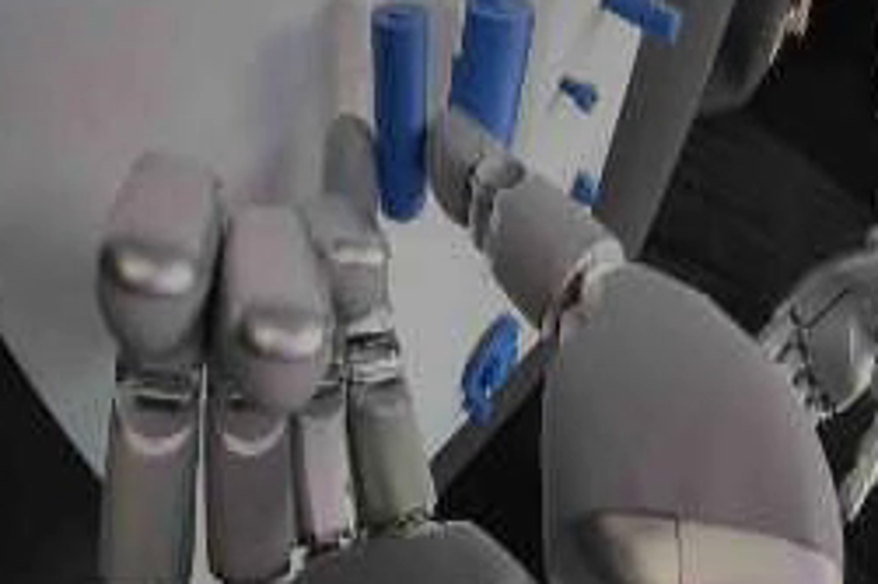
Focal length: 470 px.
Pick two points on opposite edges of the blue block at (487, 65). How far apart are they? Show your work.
Physical size ~ 2.4 cm
Edge pixels: (457, 60), (526, 72)
Size in the image = sqrt((526 - 457)**2 + (72 - 60)**2) = 70 px
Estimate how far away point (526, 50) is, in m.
0.15
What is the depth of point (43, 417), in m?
0.11
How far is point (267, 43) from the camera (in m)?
0.12
